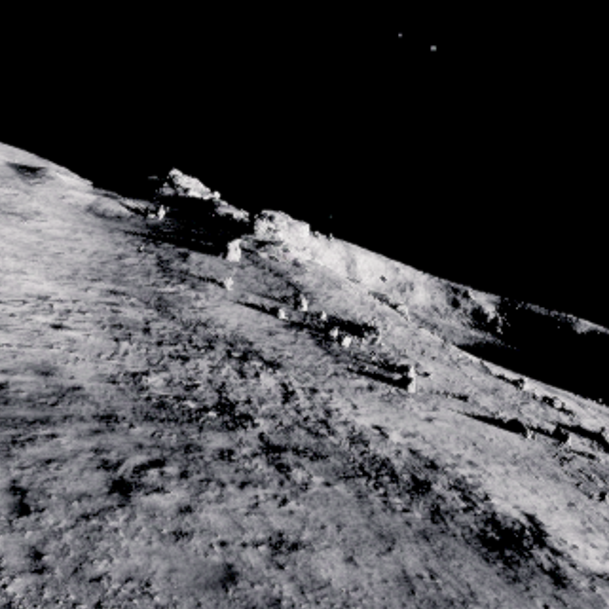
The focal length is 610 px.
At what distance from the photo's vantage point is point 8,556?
22.5 feet

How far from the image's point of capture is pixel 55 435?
1249 centimetres

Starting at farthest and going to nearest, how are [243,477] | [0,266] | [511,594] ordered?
[0,266] → [243,477] → [511,594]

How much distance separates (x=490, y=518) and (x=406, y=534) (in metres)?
6.01

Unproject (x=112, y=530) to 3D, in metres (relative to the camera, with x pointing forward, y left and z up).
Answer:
(8.83, 2.90, -3.38)

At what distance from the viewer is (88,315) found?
30875mm

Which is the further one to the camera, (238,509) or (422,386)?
(422,386)

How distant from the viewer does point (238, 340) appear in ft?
134

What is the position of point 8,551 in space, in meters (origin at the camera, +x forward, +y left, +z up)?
(6.98, 3.62, -3.02)

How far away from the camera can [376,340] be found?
209 feet

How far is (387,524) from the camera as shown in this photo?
15.3 m

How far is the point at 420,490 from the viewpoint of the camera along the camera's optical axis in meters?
20.5

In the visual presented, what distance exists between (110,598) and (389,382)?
40.1 meters

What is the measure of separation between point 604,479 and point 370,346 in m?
27.0

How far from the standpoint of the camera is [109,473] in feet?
37.3

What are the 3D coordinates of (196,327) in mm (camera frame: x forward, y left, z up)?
(40201, 7491, -1552)

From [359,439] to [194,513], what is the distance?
15.3 meters

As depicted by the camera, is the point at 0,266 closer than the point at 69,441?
No

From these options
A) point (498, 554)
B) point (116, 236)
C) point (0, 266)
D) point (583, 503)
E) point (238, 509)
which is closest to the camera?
point (238, 509)

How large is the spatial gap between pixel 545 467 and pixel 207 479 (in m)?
25.7

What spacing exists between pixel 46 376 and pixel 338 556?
10891 millimetres

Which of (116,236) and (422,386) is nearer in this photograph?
(422,386)

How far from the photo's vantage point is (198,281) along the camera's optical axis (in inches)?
2535
